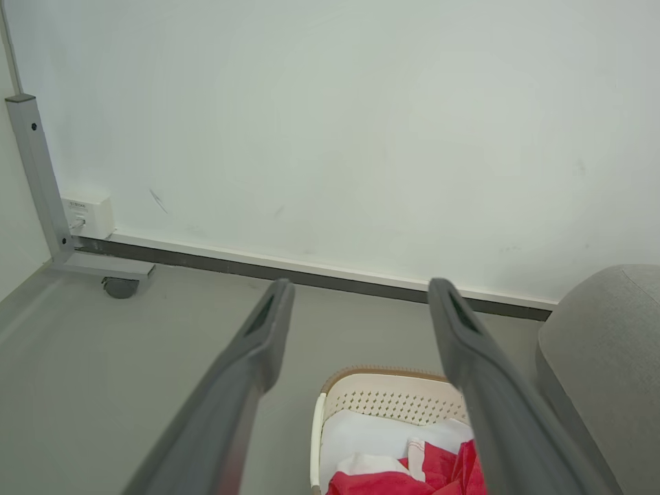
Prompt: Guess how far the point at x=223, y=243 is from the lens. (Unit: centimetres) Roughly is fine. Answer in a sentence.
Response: From where the picture was taken, the point at x=223, y=243 is about 82 cm away.

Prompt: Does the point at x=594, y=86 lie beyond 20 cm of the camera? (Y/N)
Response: Y.

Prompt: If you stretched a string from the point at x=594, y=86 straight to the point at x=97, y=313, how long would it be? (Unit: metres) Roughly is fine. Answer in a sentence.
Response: The real-world distance between the point at x=594, y=86 and the point at x=97, y=313 is approximately 1.07 m.

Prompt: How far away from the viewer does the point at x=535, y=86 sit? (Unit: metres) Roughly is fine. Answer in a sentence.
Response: From where the picture was taken, the point at x=535, y=86 is about 0.61 m away.

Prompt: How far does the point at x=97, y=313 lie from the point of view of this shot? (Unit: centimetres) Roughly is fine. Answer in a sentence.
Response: From where the picture was taken, the point at x=97, y=313 is about 69 cm away.

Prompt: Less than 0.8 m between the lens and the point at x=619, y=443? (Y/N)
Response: Y.

